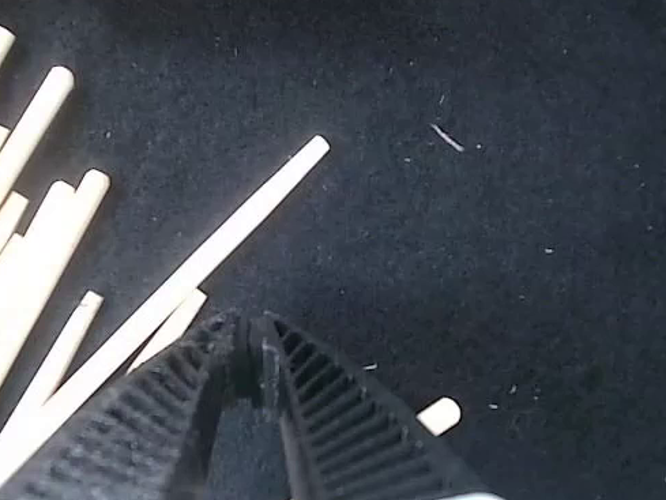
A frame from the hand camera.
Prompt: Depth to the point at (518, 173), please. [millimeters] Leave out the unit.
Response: 137

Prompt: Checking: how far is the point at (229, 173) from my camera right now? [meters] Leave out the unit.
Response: 0.139

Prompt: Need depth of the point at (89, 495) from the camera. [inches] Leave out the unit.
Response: 3.2

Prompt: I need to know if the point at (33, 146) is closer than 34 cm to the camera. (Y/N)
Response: Y

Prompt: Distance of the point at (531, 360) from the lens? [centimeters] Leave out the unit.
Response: 13.5

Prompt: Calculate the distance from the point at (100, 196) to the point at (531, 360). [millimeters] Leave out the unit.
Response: 102

